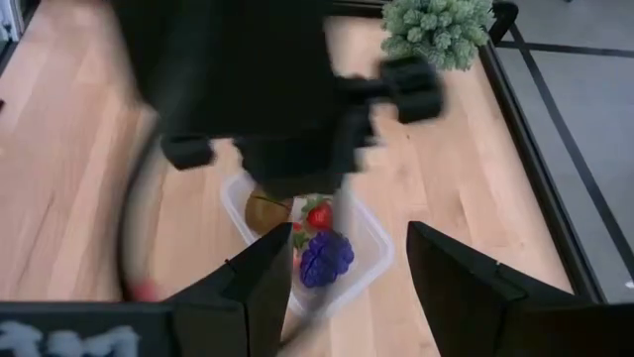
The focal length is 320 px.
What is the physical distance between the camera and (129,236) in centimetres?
35.0

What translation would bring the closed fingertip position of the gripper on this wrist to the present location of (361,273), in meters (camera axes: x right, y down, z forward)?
(0.037, 0.085, 0.249)

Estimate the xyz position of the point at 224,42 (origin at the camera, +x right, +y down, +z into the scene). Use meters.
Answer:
(-0.024, -0.036, 0.082)

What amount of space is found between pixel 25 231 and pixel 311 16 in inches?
16.37

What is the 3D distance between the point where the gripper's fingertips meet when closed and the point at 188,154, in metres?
0.130

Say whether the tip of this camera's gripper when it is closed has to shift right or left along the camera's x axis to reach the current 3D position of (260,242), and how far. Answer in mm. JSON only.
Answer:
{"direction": "left", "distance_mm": 26}

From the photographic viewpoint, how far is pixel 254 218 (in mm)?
335

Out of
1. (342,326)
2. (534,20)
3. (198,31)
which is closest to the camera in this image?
(198,31)

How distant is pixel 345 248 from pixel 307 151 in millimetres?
206

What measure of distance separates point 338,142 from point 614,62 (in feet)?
9.174

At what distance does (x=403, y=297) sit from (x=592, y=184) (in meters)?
1.739

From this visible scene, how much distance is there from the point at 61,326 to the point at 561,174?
77.08 inches

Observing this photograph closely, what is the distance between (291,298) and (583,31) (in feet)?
9.334

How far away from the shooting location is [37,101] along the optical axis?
0.413m

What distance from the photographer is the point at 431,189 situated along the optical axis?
0.425m

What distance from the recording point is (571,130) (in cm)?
171.6

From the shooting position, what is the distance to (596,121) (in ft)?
5.823

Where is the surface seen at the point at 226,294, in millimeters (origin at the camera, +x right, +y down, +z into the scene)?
(-17, 21, 60)

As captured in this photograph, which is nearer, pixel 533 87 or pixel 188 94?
pixel 188 94

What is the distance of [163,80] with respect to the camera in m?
0.088

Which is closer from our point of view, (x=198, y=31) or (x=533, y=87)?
(x=198, y=31)

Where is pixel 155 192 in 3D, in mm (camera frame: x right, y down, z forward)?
(-192, 14, 377)

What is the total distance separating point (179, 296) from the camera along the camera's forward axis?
60 mm

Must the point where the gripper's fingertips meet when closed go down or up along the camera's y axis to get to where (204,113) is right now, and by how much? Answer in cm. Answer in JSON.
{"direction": "up", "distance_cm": 3.9}

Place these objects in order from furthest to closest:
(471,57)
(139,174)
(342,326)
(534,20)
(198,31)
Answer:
(534,20) → (471,57) → (139,174) → (342,326) → (198,31)

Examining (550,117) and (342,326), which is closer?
(342,326)

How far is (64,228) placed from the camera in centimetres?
34.5
